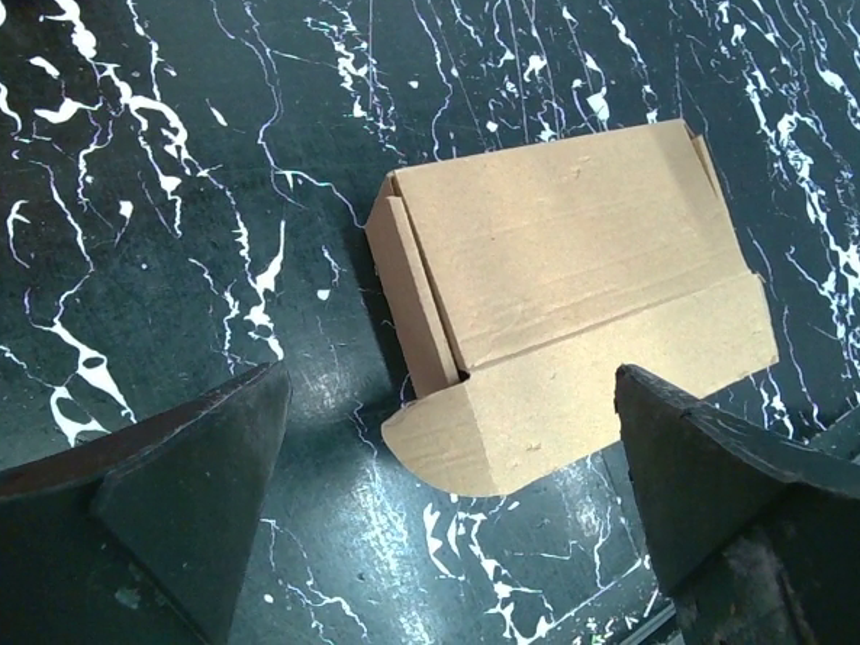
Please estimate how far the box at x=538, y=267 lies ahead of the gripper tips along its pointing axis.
3.6 in

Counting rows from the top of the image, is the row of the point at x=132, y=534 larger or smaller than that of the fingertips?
larger

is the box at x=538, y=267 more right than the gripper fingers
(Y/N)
Y

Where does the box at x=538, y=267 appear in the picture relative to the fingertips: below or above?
above

